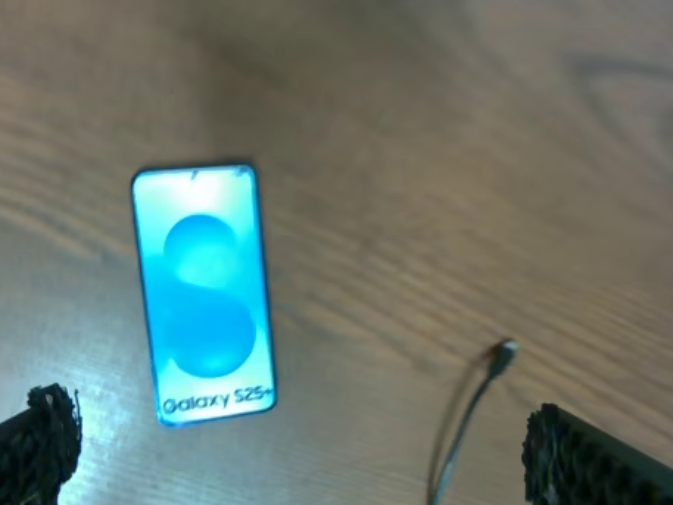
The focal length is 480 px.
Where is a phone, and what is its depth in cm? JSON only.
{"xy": [198, 218], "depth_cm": 29.4}
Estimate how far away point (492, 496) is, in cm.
36.2
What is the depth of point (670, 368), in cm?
38.9
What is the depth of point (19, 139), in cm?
27.6
